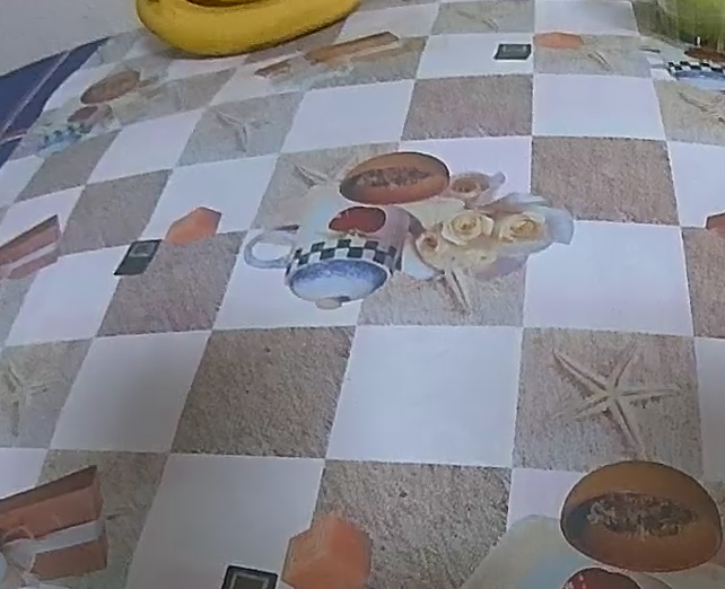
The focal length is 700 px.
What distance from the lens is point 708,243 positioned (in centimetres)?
26.9

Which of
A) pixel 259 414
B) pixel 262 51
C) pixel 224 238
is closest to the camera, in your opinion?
pixel 259 414

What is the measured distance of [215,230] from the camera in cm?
34.3

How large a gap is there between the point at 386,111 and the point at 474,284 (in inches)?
5.61

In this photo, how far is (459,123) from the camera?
14.00 inches

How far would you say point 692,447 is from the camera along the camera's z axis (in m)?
0.211

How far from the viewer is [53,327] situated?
0.332m

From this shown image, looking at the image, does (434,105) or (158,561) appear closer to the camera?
(158,561)

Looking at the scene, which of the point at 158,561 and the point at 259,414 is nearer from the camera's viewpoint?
the point at 158,561

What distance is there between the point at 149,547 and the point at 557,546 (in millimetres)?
145

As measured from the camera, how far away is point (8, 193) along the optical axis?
44.7 centimetres

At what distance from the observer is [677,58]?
0.370 metres

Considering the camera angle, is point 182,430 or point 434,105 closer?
point 182,430

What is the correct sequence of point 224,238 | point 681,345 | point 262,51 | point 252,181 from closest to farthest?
point 681,345, point 224,238, point 252,181, point 262,51

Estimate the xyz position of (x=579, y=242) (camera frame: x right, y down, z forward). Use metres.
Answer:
(0.089, -0.025, 0.282)

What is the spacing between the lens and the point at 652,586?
182 mm

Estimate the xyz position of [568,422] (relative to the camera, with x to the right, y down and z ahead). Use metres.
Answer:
(0.071, 0.042, 0.228)

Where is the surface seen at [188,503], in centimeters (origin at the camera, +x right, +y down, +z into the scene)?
(-6.5, 7.4, 24.1)

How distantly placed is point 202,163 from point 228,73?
10.9 centimetres

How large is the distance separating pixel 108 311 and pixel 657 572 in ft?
0.878

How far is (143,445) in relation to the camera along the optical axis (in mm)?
265

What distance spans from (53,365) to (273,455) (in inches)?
5.44

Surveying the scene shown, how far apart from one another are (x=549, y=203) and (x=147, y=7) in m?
0.353
